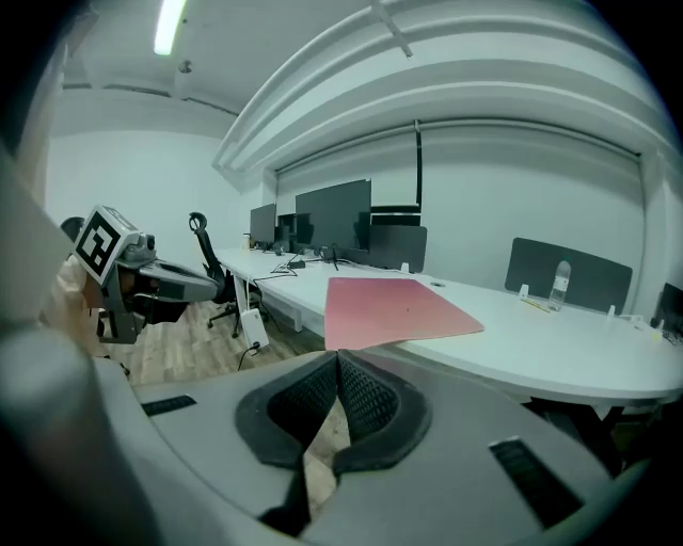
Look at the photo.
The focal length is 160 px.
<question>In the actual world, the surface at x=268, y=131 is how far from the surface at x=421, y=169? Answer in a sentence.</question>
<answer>That's roughly 156.3 cm.</answer>
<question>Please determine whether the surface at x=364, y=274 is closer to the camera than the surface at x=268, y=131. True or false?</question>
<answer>True.</answer>
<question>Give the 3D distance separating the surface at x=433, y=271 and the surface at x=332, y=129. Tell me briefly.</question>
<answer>Approximately 132.9 cm.</answer>
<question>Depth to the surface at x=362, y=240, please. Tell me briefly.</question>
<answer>80.5 cm, roughly.</answer>
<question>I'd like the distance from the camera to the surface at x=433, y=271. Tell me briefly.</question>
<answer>Depth: 99.1 cm.</answer>
